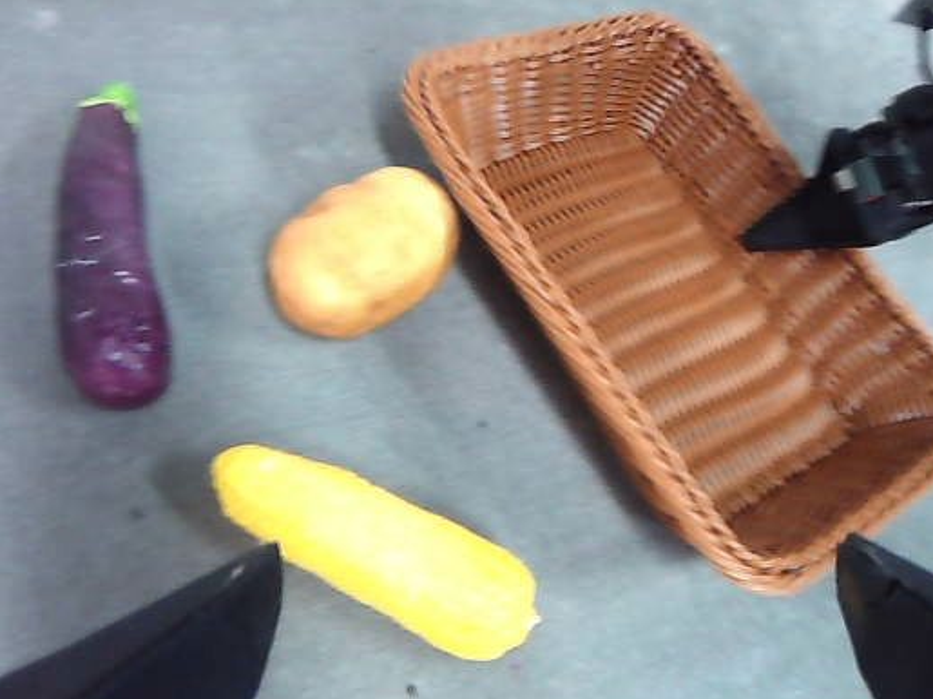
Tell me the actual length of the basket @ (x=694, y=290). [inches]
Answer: Approximately 12.0 inches.
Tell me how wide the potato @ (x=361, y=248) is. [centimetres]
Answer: Approximately 6.2 centimetres.
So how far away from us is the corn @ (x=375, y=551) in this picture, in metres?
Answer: Approximately 0.307 metres.
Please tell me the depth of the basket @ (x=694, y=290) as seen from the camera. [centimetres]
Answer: Approximately 47.3 centimetres.
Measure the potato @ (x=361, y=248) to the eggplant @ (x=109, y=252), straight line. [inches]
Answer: Approximately 3.8 inches.
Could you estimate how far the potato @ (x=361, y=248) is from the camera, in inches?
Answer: Approximately 13.7 inches.
